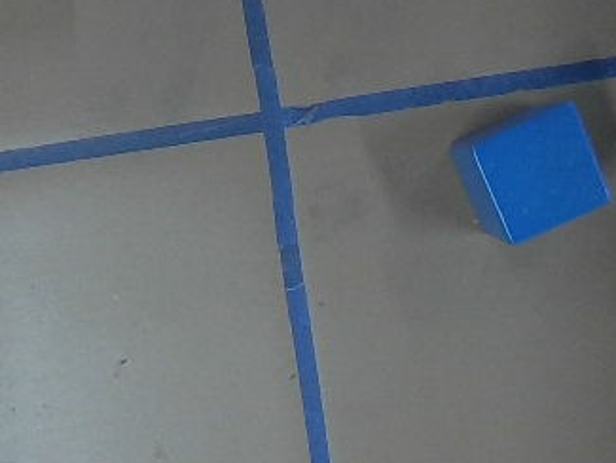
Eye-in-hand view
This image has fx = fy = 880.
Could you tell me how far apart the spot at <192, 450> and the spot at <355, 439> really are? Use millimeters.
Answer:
86 mm.
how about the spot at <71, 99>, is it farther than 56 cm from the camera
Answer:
Nope.
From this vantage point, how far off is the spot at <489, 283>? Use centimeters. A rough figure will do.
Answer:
45 cm.
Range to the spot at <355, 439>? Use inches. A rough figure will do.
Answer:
18 in.
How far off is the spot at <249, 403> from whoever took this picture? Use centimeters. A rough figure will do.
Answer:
45 cm.
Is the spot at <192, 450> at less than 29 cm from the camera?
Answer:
Nope.
